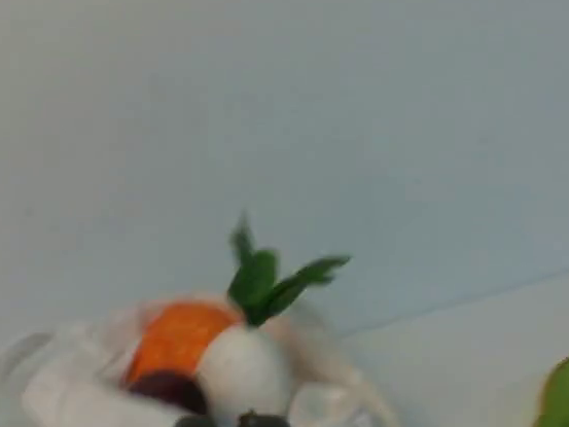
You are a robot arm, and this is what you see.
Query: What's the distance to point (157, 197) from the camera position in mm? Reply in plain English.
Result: Point (157, 197) sits about 613 mm away.
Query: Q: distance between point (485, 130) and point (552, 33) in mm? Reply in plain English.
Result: I'd say 79 mm.
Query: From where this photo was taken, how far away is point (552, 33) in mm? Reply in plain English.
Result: The camera is 678 mm from point (552, 33).
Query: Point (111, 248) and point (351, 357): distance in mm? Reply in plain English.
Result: Estimated: 195 mm.
